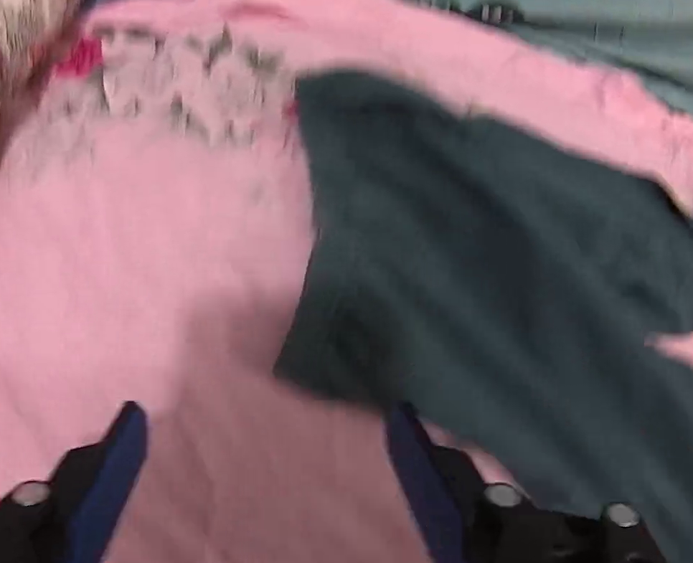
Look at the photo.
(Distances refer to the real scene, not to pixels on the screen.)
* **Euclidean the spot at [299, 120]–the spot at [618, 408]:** 25.0cm
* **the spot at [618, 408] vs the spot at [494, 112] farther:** the spot at [494, 112]
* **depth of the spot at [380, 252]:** 21.0cm
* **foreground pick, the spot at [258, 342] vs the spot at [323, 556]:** the spot at [323, 556]
